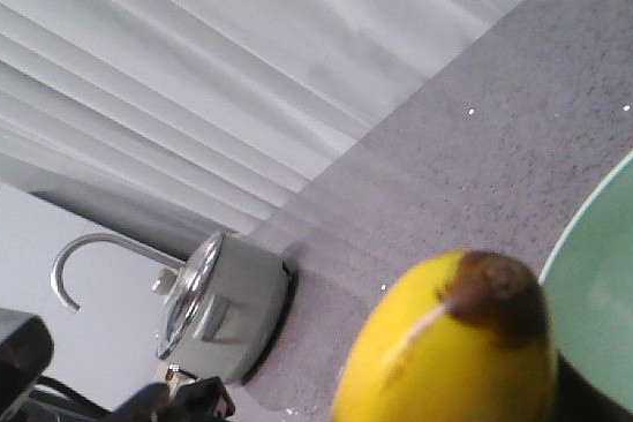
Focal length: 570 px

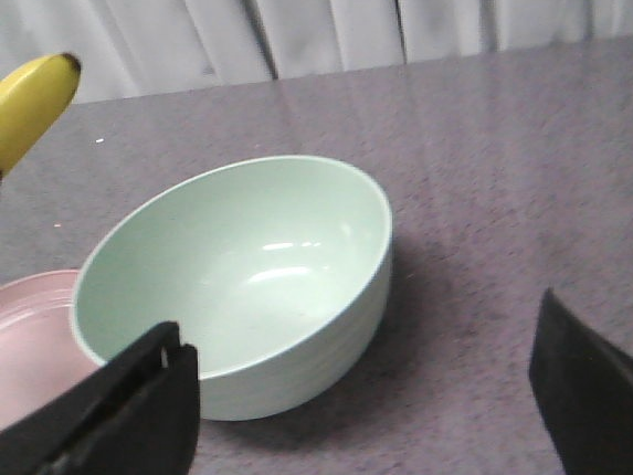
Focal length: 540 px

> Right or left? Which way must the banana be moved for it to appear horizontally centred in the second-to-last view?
left
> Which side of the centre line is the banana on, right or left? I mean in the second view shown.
left
